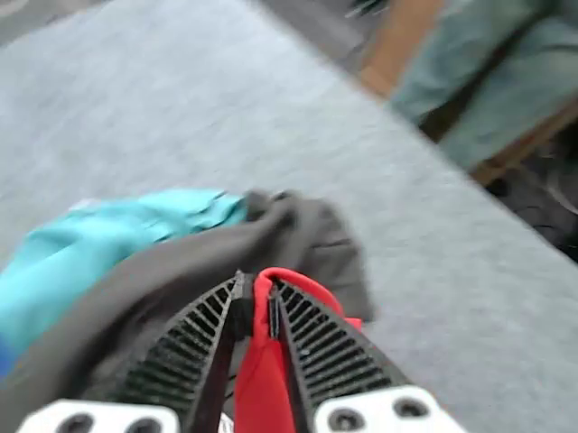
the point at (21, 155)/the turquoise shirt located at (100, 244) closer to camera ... turquoise shirt located at (100, 244)
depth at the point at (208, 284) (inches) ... 11.6
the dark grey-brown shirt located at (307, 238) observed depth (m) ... 0.354
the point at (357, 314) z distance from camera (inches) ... 14.5
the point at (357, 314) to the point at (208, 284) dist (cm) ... 14.6
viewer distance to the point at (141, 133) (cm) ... 41.2
